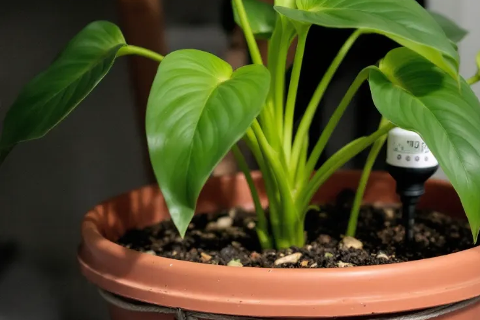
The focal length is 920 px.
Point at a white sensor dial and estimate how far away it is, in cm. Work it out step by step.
Position in the image: (408, 150)
Edges: (388, 138), (435, 166)
Apparent size = √((435 − 388)² + (166 − 138)²) = 55 px
Physical size ≈ 4.5 cm
Depth = focal length × physical size ÷ apparent size = 920 × 4.5 ÷ 55 = 75.3 cm
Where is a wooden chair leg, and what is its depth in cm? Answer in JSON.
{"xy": [141, 27], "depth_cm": 96.3}
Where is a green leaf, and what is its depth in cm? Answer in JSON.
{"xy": [441, 124], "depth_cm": 66.3}
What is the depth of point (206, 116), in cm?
62.1
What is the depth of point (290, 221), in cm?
76.0
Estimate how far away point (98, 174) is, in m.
1.090
